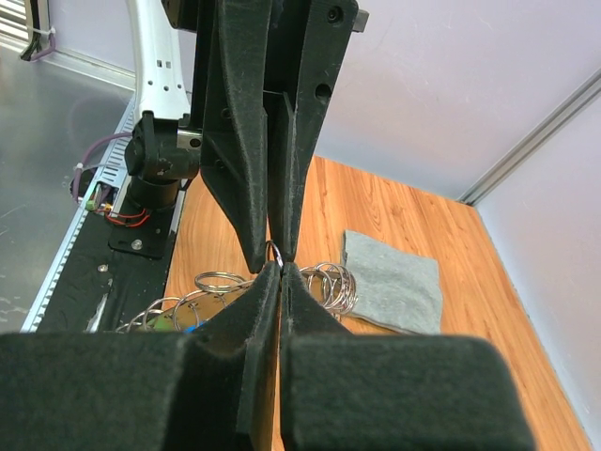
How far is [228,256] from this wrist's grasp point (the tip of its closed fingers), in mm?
400

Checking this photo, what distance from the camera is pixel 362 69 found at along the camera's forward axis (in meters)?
0.715

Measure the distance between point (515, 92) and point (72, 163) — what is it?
844 mm

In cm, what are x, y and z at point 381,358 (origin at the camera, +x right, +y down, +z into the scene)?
(0.7, 1.2, 3.2)

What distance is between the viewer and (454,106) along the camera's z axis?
0.785 m

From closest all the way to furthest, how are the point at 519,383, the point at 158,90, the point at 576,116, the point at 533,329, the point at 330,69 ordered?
the point at 330,69
the point at 158,90
the point at 519,383
the point at 533,329
the point at 576,116

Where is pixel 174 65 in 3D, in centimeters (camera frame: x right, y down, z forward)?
(-14.9, -19.0, 43.7)

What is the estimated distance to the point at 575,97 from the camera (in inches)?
30.28

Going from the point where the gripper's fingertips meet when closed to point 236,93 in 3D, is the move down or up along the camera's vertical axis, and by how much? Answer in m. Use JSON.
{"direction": "up", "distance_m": 0.074}

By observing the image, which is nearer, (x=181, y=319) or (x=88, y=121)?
(x=181, y=319)

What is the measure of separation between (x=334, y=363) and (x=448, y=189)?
3.365 feet

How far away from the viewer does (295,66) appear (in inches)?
6.36

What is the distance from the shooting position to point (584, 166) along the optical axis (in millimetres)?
738

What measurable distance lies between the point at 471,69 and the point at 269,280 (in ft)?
2.543

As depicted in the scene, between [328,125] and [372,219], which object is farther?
[328,125]

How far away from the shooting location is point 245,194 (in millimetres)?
165

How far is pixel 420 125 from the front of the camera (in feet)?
2.685

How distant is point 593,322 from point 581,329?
0.91 inches

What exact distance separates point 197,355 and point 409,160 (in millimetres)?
915

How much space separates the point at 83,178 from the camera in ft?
1.692

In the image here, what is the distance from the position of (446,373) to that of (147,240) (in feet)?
1.665

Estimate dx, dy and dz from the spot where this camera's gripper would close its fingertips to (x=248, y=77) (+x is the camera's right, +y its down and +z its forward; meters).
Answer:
(-0.014, -0.081, 0.005)

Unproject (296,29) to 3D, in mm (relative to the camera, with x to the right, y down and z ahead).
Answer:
(-1, -85, 159)

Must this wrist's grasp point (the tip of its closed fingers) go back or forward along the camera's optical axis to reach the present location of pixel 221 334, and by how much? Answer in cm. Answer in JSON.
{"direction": "back", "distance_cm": 7.3}

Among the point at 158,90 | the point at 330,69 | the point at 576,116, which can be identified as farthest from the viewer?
the point at 576,116

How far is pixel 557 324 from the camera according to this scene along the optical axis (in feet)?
2.337

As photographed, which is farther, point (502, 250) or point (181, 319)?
point (502, 250)
